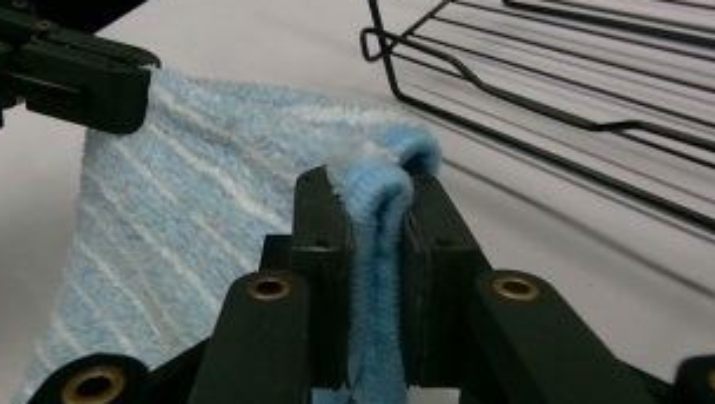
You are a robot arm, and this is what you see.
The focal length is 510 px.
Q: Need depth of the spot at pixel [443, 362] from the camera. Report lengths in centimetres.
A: Looks like 8.1 cm.
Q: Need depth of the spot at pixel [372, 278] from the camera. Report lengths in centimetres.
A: Looks like 9.2 cm.
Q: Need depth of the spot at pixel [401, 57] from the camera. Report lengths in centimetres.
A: Looks like 32.3 cm.
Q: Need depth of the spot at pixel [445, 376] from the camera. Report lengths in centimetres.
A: Looks like 8.2 cm.
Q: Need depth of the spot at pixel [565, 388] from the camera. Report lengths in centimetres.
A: Looks like 5.4 cm.
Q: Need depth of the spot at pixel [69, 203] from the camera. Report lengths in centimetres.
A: Looks like 30.8 cm.
